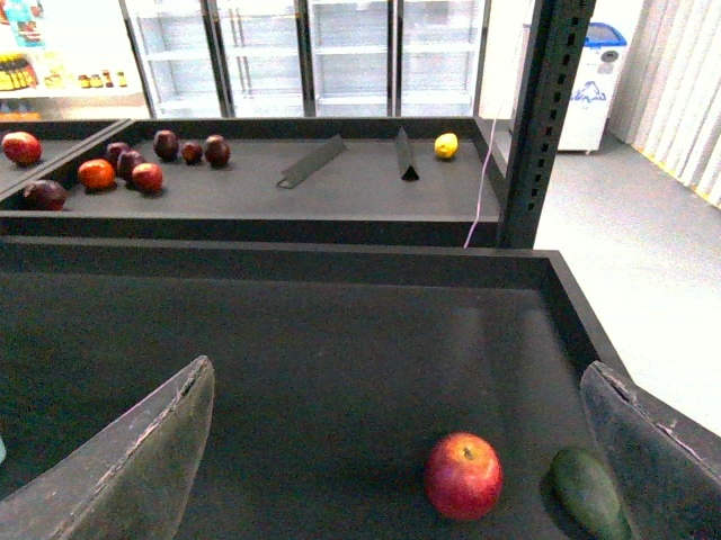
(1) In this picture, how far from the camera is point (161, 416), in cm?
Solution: 7.8 cm
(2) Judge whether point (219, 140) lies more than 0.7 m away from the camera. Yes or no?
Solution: Yes
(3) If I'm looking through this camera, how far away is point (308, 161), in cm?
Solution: 130.3 cm
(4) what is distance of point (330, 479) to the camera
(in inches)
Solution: 19.9 in
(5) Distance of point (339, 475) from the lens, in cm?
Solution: 51.1 cm
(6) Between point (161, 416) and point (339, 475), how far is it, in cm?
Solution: 47.9 cm
